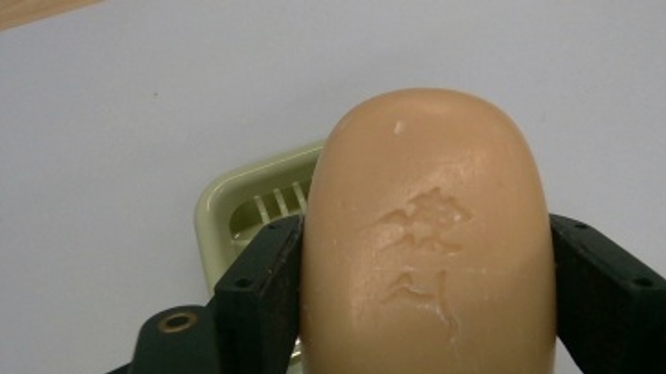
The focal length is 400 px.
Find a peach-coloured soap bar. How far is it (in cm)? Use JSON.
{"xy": [430, 279], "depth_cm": 7.5}
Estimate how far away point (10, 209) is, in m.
0.19
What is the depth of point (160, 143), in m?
0.21
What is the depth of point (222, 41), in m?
0.23
